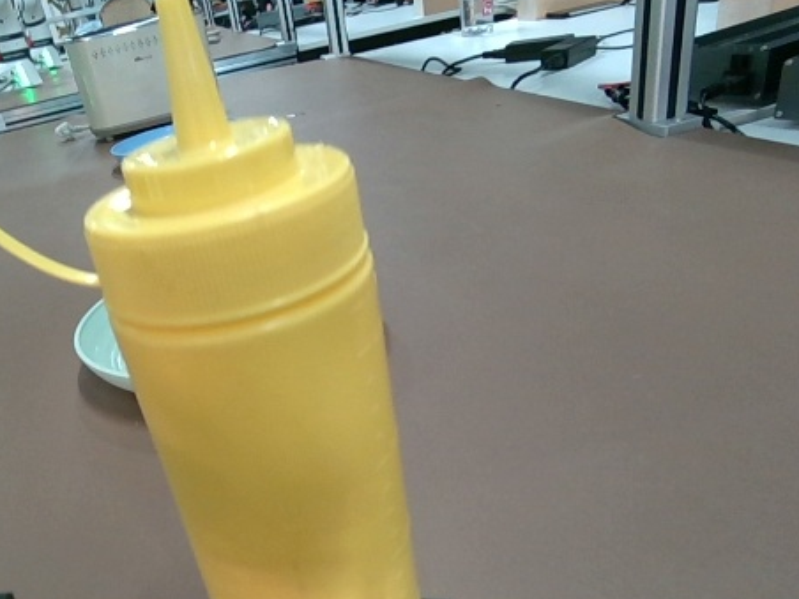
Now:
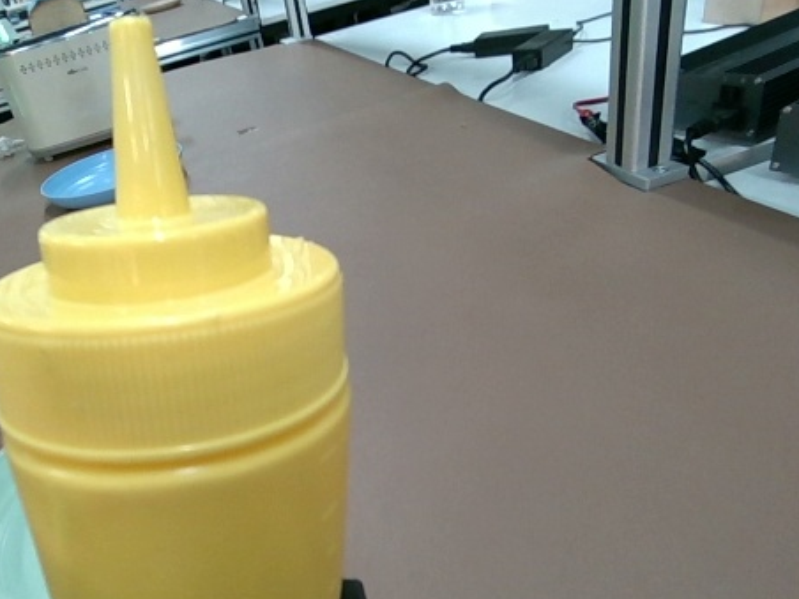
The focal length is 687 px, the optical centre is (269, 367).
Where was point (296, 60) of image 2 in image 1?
[336, 69]
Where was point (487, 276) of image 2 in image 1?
[525, 191]
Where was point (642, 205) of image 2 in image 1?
[662, 145]
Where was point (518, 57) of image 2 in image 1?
[546, 57]
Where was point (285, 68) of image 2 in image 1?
[327, 74]
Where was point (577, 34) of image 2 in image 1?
[599, 43]
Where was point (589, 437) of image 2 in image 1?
[618, 275]
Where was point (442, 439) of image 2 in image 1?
[493, 282]
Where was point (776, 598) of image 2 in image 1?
[773, 348]
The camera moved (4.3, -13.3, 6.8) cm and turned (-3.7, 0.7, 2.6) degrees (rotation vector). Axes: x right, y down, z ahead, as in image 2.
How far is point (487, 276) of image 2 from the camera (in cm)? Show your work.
In image 1: (525, 191)
Lens distortion: small
Corrected for the turn = (525, 191) rotated by (3.7, -0.7, -2.6) degrees = (511, 132)
Parallax in y = 132 - 276 = -144 px
Pixels from centre = 132 - 367 = -235 px
Depth = (focal length * move down - pixels from centre * move ahead) / parallax = (687 * (-13.3) - (-235) * 6.8) / (-144) = (-9137.1 - (-1598)) / (-144) = -7539.1 / (-144) = 52.4 cm
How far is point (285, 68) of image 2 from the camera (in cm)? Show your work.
In image 1: (327, 74)
Lens distortion: small
Corrected for the turn = (327, 74) rotated by (3.7, -0.7, -2.6) degrees = (305, 18)
Parallax in y = 18 - 68 = -50 px
Pixels from centre = 18 - 367 = -349 px
Depth = (focal length * move down - pixels from centre * move ahead) / parallax = (687 * (-13.3) - (-349) * 6.8) / (-50) = (-9137.1 - (-2373.2)) / (-50) = -6763.9 / (-50) = 135.3 cm
